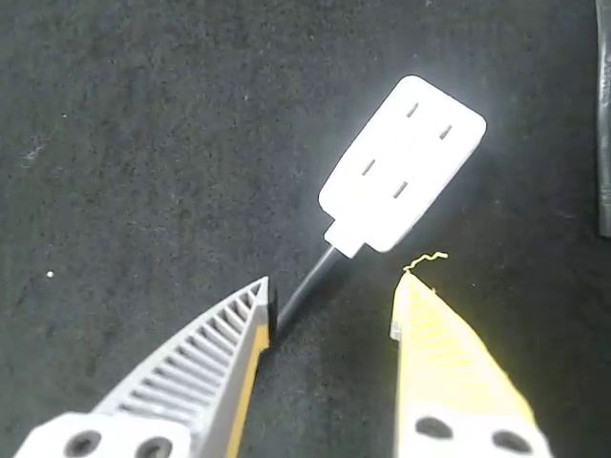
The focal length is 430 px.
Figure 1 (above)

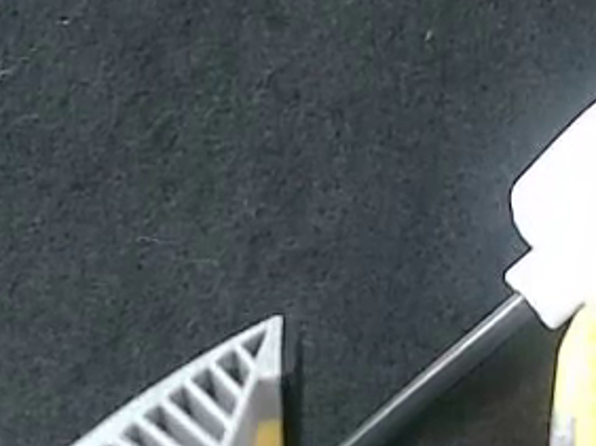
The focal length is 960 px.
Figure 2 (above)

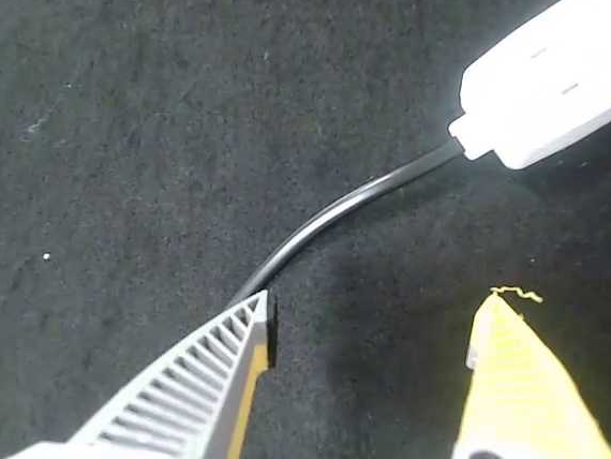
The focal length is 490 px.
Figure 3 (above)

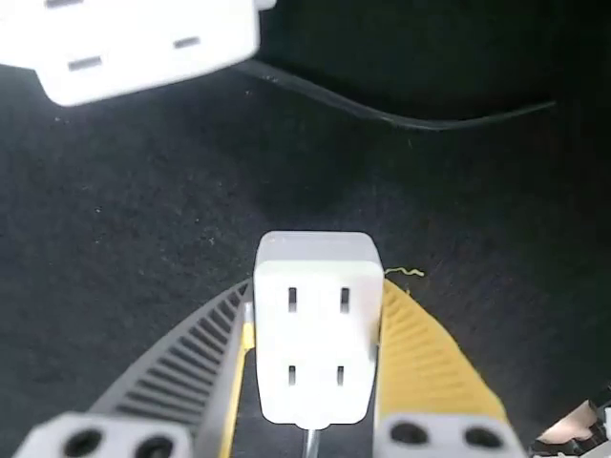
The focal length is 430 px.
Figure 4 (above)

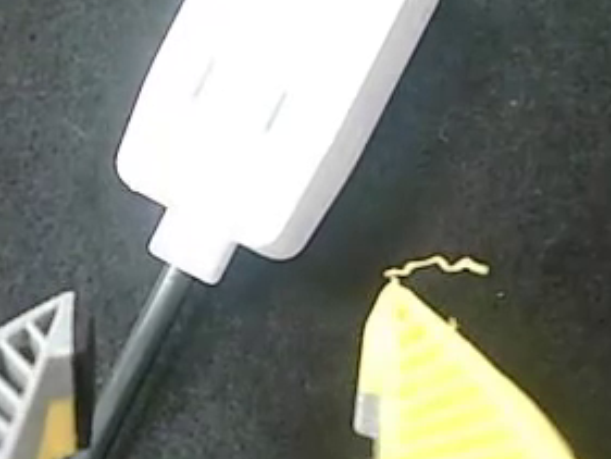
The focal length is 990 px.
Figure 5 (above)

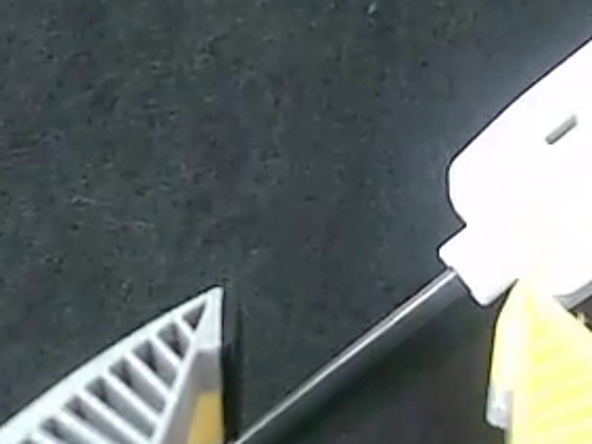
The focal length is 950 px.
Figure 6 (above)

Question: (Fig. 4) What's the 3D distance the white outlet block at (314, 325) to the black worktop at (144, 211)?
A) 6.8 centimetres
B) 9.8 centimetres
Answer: A

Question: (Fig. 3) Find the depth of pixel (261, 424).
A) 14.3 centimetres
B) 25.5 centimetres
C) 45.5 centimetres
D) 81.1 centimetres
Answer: A

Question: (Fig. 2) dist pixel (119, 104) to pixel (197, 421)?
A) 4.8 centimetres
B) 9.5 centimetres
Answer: B

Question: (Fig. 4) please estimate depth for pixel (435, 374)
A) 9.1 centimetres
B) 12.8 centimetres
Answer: A

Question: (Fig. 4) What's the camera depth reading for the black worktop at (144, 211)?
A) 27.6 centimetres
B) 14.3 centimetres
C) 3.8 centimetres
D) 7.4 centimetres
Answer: B

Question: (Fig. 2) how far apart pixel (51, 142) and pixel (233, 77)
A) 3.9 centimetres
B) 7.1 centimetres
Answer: A

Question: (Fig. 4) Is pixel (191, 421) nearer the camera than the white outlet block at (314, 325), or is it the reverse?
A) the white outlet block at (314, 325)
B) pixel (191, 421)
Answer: B

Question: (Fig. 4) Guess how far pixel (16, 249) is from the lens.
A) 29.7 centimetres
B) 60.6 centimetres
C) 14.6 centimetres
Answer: C

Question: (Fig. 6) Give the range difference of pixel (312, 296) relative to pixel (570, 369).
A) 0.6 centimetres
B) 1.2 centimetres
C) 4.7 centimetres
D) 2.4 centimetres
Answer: C

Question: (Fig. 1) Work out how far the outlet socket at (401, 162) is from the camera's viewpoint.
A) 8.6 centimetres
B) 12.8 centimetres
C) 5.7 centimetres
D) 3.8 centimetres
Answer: B

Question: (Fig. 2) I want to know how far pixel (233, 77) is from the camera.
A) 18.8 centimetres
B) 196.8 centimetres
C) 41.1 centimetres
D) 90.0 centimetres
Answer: A

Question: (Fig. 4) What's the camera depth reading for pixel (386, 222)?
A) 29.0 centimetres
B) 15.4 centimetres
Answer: B

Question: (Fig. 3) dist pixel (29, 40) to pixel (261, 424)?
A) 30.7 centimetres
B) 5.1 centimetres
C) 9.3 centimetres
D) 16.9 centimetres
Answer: D

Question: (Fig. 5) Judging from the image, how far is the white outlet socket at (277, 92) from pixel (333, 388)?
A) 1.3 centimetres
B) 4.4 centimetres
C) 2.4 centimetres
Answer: B

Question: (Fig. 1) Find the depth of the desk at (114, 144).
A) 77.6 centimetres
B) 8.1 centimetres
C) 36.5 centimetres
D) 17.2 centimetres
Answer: D

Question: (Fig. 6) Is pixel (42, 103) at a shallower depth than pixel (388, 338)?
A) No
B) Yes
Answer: A

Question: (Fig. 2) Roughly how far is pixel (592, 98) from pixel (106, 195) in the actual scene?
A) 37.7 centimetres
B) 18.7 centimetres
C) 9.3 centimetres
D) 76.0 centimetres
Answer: C

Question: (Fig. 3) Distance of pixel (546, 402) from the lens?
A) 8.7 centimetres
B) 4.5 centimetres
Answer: A

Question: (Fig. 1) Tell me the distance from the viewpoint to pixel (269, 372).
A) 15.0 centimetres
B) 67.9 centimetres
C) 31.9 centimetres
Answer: A

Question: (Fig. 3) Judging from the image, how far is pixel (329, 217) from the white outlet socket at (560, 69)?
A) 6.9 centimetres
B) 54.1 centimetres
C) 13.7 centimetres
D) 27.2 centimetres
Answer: A

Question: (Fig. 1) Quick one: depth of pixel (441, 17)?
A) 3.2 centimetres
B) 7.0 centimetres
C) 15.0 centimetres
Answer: C

